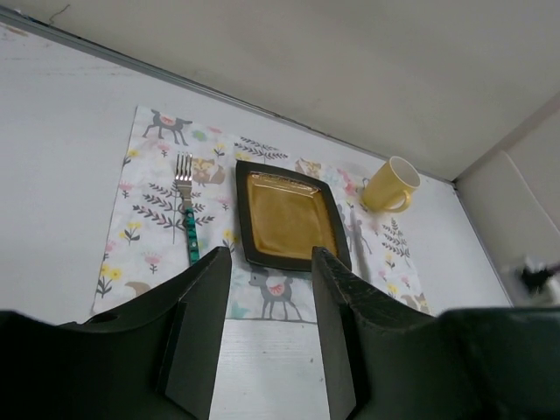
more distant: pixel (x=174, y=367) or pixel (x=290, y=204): pixel (x=290, y=204)
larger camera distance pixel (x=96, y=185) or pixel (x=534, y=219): pixel (x=534, y=219)
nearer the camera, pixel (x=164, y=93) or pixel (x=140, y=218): pixel (x=140, y=218)
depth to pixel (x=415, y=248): 72 cm
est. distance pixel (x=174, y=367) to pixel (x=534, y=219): 99 cm
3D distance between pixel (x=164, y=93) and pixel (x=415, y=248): 58 cm
